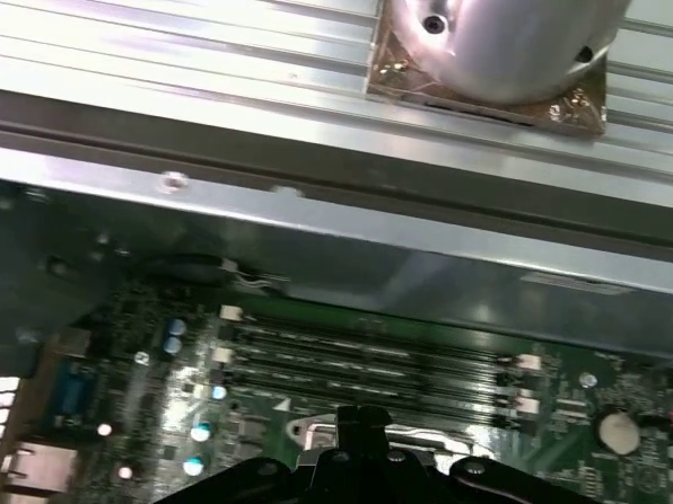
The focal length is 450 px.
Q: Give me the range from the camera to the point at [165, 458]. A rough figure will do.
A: 8 inches
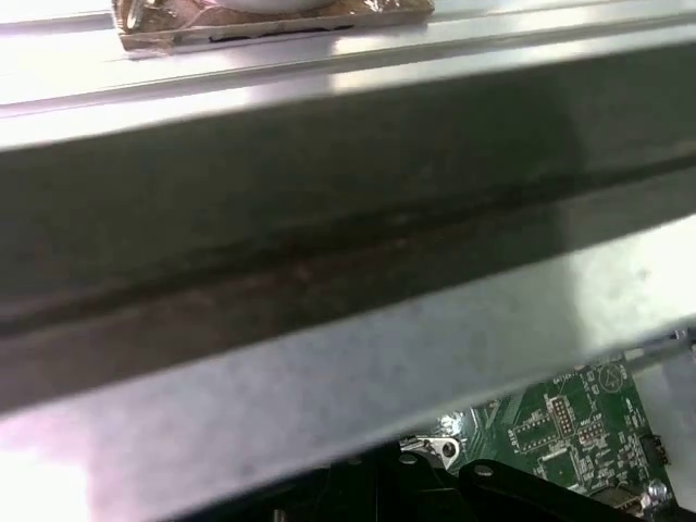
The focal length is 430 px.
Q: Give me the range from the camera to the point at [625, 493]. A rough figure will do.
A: 7 inches
